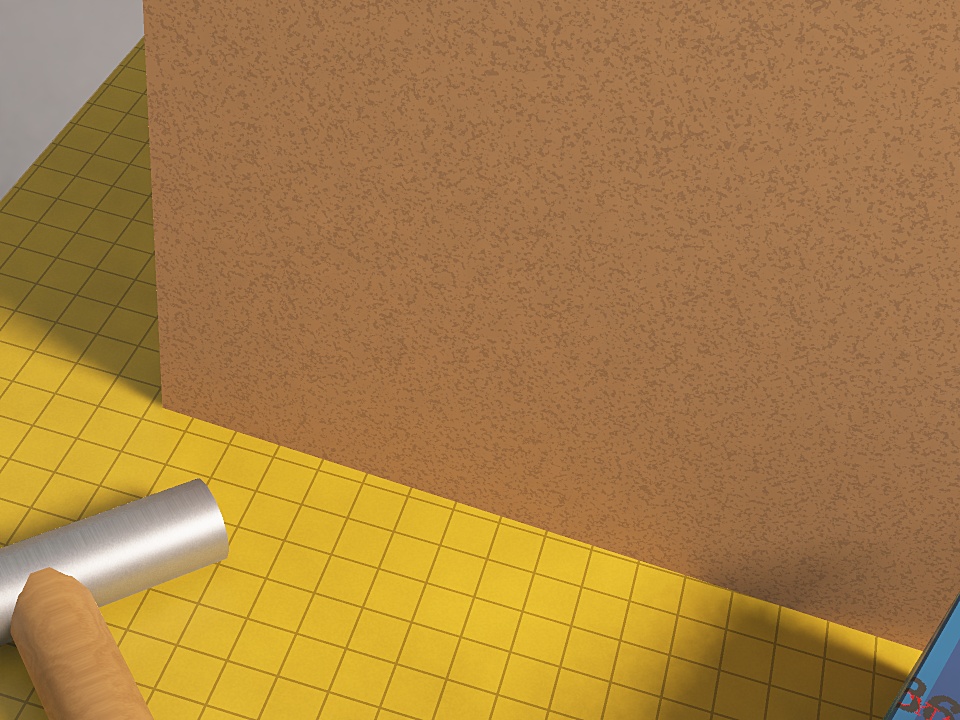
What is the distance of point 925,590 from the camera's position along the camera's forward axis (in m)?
0.43

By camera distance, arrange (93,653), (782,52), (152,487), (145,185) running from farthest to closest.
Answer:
(145,185)
(152,487)
(93,653)
(782,52)

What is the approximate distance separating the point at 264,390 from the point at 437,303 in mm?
81

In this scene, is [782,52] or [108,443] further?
[108,443]

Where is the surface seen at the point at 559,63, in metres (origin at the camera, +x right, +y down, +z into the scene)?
(0.020, -0.074, 0.351)

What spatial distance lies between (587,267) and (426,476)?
0.369ft

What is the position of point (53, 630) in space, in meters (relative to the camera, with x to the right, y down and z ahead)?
(-0.118, 0.075, 0.390)

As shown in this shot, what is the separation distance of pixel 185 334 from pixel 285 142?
0.09 meters

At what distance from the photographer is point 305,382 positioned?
457 mm

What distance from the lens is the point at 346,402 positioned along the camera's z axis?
457mm

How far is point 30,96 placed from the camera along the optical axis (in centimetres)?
173.5

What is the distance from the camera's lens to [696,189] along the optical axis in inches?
14.30

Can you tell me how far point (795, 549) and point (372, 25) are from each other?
0.21 m

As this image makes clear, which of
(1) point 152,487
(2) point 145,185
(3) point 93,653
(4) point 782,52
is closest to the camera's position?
(4) point 782,52

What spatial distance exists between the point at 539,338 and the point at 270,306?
0.09 m

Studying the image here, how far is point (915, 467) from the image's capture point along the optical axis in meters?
0.40

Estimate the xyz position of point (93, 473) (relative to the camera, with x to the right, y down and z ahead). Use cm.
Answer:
(-12.7, 3.7, 46.3)

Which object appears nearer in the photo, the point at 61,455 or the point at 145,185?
the point at 61,455

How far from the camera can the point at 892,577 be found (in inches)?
17.15

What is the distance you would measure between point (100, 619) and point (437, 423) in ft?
0.39

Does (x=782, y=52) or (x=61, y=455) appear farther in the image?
(x=61, y=455)

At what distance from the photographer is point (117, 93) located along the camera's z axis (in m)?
0.61

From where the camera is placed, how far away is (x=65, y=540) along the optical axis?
0.41 meters
